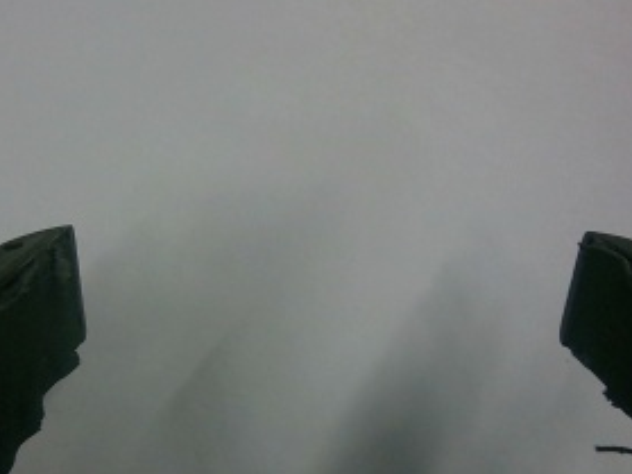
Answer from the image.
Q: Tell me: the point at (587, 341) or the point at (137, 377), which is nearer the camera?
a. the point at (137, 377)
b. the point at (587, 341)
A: b.
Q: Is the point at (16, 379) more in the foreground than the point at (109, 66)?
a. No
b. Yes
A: b.
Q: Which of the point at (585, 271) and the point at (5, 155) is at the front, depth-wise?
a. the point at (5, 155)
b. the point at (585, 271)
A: b.
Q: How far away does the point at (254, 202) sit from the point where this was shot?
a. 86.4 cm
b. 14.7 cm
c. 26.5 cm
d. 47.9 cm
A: b.
